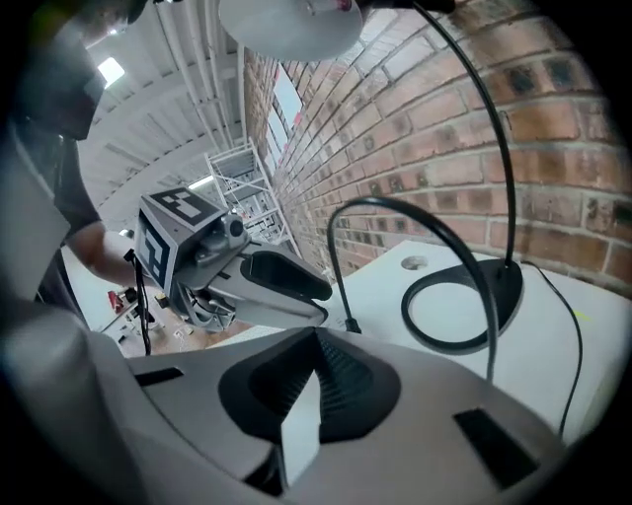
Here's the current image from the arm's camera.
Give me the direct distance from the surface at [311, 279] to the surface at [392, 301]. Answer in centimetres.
15.1 cm
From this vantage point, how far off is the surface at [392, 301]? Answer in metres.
0.215 m
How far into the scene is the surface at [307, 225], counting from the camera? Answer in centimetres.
112.5 cm
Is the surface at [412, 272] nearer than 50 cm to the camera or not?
yep
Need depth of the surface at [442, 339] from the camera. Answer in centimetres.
12.3 cm
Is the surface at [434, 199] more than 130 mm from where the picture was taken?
yep
